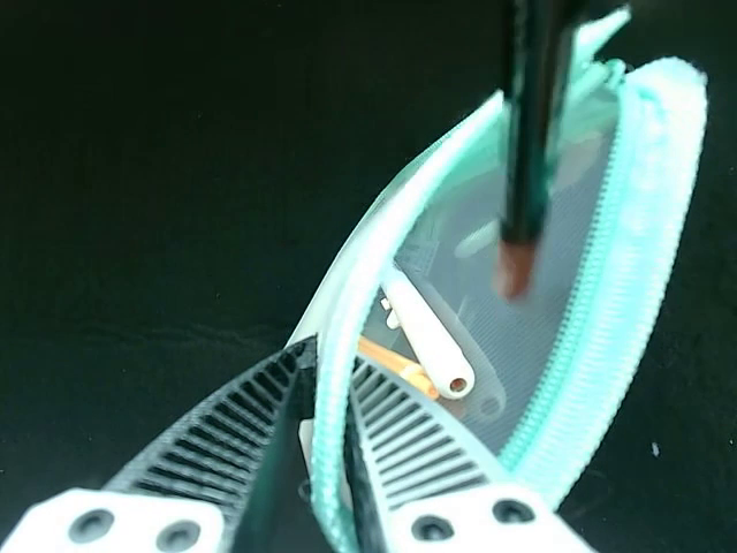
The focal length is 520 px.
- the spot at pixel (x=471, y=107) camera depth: 26.2 centimetres.
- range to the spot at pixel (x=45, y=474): 29.9 centimetres.
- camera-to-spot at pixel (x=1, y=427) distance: 30.5 centimetres.
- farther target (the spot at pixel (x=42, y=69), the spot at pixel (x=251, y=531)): The spot at pixel (x=42, y=69).
